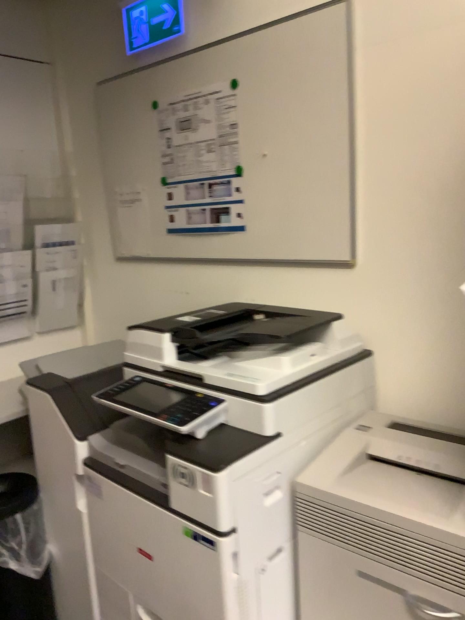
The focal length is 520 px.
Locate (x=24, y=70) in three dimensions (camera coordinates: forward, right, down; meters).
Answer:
(2.29, -0.92, -1.03)

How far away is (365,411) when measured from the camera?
1.53 m

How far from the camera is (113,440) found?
1.49 m

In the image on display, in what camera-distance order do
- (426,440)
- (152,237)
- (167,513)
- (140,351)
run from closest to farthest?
(167,513), (426,440), (140,351), (152,237)

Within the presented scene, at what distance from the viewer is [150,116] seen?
79.5 inches

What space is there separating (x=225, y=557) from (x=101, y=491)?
1.55 feet

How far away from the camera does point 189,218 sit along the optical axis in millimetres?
1979

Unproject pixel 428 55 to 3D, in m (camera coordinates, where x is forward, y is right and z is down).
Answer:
(1.33, 0.51, -0.64)

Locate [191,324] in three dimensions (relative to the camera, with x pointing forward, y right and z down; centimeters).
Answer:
(157, -12, 6)

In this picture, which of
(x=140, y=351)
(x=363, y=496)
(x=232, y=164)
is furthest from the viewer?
(x=232, y=164)

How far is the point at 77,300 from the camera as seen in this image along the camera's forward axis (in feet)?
8.22

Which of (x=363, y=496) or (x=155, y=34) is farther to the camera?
(x=155, y=34)

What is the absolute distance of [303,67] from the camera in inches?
61.4

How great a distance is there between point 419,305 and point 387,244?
0.19 meters

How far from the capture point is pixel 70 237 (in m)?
2.44

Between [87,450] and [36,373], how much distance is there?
1.60 ft

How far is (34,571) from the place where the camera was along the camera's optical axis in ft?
5.58

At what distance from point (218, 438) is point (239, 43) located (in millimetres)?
1262

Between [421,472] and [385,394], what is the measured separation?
1.14 feet

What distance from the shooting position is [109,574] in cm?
150

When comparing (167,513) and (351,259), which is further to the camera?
(351,259)

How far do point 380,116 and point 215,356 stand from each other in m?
0.82

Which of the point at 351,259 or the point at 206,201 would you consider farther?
the point at 206,201
